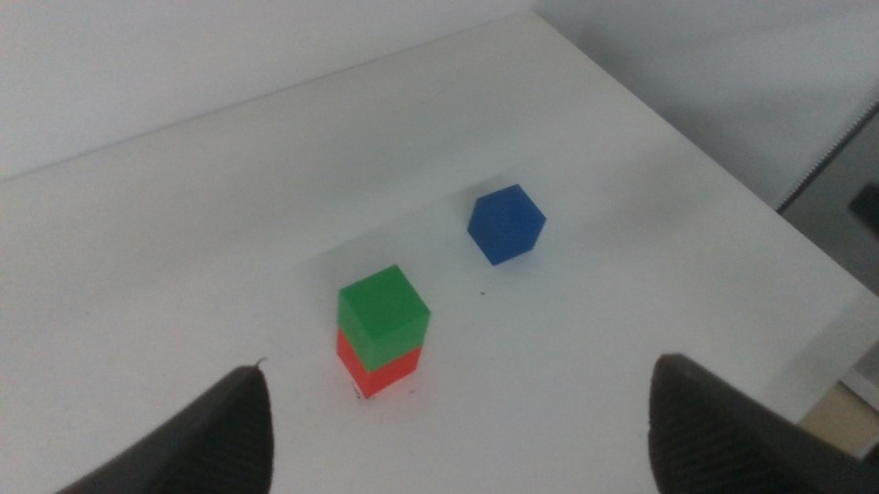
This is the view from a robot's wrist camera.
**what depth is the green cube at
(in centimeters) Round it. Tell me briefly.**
Roughly 45 cm from the viewpoint.

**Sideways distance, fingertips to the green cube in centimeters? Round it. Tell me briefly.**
It's 5 cm to the left.

